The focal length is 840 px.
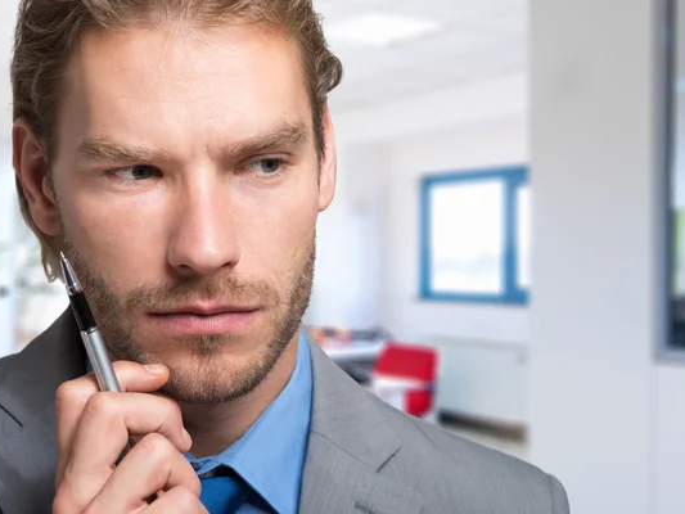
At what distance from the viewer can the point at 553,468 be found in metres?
3.15

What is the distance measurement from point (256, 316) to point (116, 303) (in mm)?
145

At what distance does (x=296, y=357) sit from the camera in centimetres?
111

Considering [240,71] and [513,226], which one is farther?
[513,226]

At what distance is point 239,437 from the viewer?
1.01 metres

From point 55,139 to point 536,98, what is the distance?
8.09 feet

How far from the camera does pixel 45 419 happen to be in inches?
38.0

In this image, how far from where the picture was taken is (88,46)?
2.97 feet

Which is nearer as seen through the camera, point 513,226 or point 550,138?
point 550,138

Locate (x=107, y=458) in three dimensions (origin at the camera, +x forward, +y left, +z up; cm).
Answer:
(72, 20, -17)

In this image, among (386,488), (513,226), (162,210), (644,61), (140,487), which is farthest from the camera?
(513,226)

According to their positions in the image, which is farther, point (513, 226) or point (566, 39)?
point (513, 226)

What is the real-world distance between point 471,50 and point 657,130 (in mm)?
3296

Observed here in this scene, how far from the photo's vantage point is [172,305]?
849 mm

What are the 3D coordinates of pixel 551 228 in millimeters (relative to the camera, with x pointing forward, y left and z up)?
(3092, -768, 106)

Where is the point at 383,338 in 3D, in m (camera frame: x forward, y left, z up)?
(8.41, -0.41, -0.81)

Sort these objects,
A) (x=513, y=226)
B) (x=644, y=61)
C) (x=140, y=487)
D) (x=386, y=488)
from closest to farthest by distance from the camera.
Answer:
(x=140, y=487), (x=386, y=488), (x=644, y=61), (x=513, y=226)

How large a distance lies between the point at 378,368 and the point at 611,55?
4423 millimetres

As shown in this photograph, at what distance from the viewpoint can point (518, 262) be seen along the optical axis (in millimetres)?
7593

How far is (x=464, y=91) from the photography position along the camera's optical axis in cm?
709

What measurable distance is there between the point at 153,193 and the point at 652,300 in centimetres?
232

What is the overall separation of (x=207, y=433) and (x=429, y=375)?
5746 mm

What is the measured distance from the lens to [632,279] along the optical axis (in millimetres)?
2854
